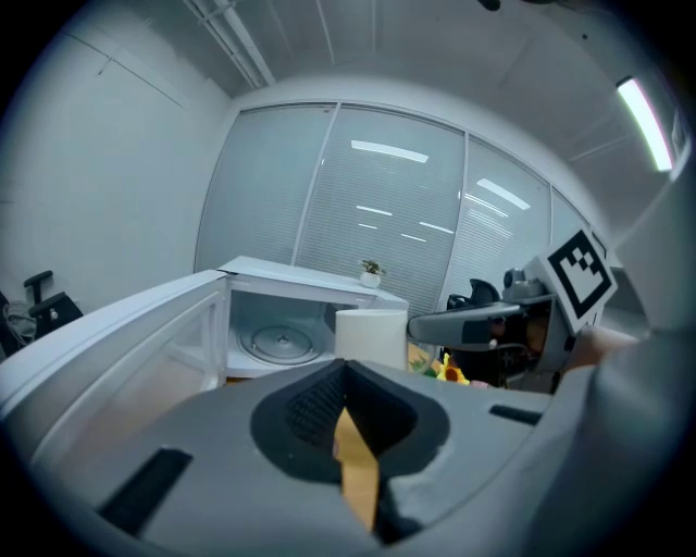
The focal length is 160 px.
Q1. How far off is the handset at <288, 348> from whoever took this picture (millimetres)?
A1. Not visible.

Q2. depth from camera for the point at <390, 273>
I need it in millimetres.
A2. 1111 mm.

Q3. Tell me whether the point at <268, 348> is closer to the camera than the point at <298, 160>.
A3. Yes.

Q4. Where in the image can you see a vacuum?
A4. Not found.

